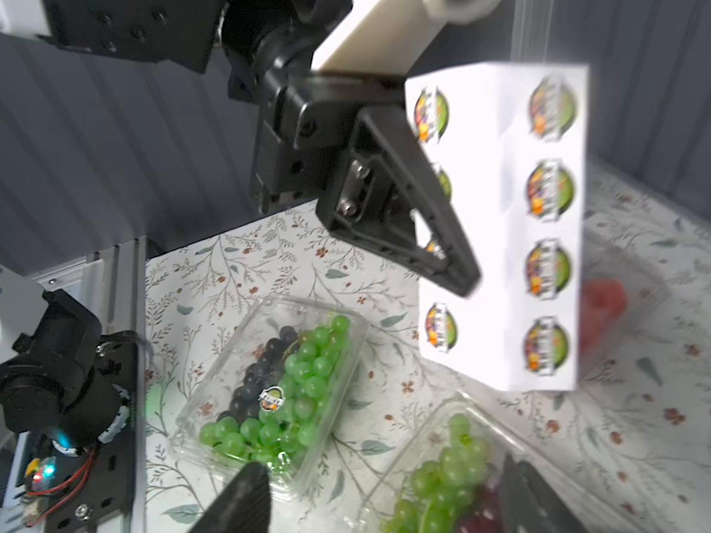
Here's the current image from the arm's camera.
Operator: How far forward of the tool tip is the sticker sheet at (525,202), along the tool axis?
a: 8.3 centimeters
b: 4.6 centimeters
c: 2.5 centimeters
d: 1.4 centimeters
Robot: a
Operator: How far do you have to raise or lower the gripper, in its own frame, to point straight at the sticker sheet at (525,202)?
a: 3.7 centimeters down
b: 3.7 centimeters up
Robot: b
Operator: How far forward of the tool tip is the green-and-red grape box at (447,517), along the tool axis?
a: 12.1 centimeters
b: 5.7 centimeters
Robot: a
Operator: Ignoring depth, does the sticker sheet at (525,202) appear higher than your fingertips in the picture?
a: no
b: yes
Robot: b
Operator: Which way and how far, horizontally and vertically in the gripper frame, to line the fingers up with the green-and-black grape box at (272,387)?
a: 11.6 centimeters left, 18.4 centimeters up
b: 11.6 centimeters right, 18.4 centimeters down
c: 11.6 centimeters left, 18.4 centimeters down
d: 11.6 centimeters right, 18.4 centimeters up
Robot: c
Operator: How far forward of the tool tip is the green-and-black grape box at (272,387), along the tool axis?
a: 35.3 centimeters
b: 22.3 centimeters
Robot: b
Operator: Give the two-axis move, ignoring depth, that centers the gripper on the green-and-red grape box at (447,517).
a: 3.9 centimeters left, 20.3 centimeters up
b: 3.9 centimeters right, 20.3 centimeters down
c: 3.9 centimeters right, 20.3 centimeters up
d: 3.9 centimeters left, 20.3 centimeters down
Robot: b
